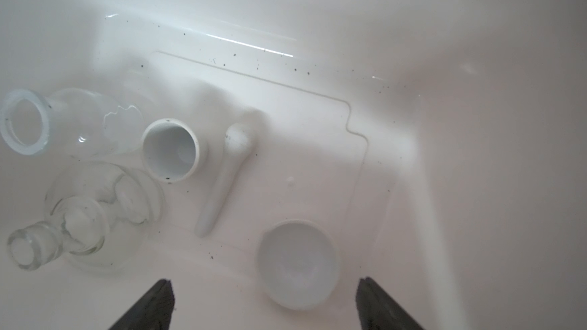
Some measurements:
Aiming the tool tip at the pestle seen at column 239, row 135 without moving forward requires 1 inch to the left and 1 inch up.
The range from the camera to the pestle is 7 inches.
